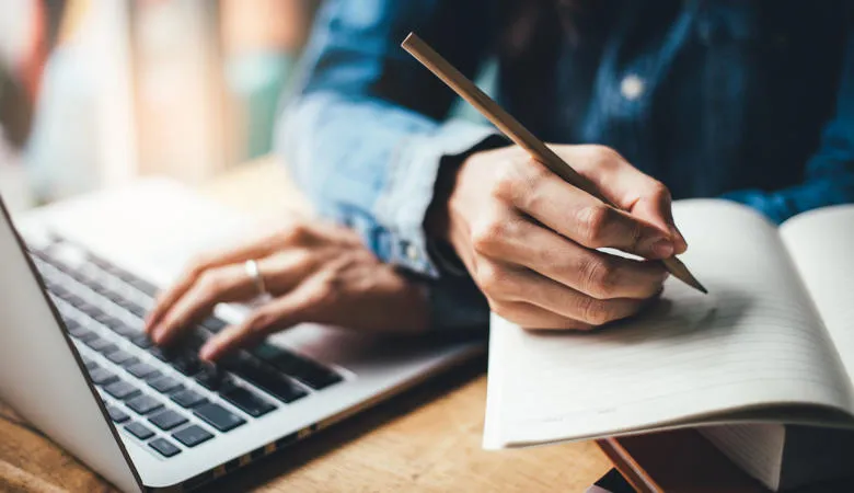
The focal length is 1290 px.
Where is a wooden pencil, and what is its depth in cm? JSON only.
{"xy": [519, 134], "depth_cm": 56.5}
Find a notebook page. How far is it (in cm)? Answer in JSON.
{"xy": [671, 345], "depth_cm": 56.4}
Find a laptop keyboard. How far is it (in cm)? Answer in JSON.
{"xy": [169, 374], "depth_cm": 65.2}
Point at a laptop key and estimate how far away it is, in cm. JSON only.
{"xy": [298, 367], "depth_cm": 65.7}
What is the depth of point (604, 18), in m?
0.907
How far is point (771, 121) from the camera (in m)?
0.888
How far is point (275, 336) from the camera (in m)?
0.692
